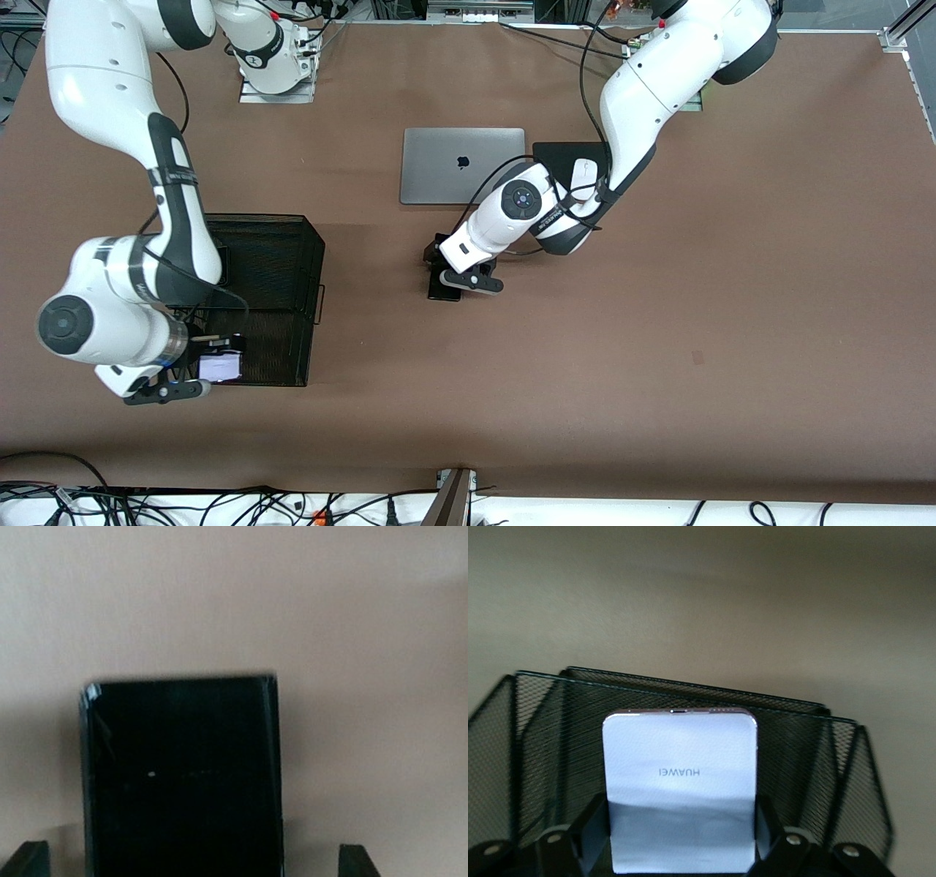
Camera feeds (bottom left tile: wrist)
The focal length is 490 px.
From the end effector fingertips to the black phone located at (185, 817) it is 16 mm.
